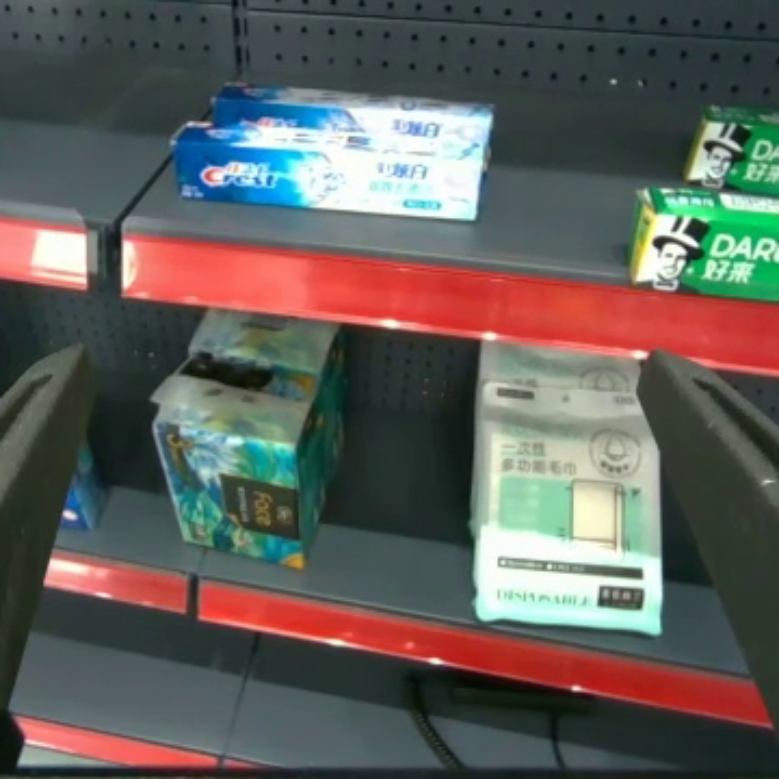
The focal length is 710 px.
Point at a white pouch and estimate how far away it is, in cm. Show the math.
Location: (563, 509)
Edge pixels: (566, 626), (572, 390)
Size in the image = sqrt((572 - 566)**2 + (626 - 390)**2) = 236 px
Actual size ~ 23.4 cm
Depth = focal length * actual size / size in the image = 710 * 23.4 / 236 = 70.4 cm
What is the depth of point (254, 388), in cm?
63.3
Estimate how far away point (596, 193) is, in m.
0.48
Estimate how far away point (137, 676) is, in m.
0.99
